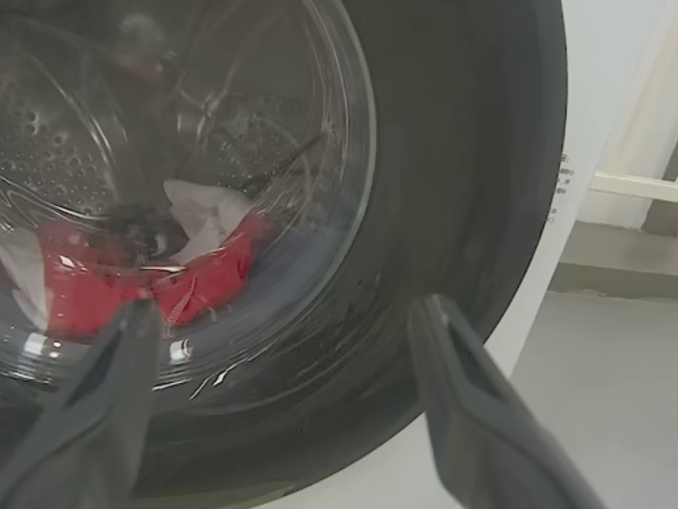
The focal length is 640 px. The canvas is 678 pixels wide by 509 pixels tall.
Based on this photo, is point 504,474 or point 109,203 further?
point 109,203

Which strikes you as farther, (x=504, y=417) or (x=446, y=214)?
(x=446, y=214)

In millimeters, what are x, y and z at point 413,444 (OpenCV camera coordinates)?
(58, 147, 495)

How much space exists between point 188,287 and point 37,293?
0.10 m

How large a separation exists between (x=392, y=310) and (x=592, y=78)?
7.10 inches

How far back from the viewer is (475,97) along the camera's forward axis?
1.105 ft

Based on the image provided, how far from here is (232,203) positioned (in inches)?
18.41

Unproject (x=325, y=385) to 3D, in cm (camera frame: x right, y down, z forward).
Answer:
(-0.8, 8.5, 41.2)

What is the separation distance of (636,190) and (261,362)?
1.45 metres

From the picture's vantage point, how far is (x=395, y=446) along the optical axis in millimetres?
492

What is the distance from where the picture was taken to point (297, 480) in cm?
42.7

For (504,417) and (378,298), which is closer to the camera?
(504,417)

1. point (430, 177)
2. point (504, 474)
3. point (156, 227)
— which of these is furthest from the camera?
point (156, 227)

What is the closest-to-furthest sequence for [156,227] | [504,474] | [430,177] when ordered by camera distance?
[504,474] < [430,177] < [156,227]

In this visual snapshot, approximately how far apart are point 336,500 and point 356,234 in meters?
0.24

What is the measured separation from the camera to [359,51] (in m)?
0.34

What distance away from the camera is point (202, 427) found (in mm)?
417

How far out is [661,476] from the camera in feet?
3.21

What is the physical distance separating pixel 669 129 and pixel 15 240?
157.5 cm

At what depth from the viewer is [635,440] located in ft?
3.45

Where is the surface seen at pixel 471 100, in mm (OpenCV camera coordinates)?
(69, -80, 338)

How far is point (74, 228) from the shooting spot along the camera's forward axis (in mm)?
455

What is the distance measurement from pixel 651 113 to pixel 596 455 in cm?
93.8
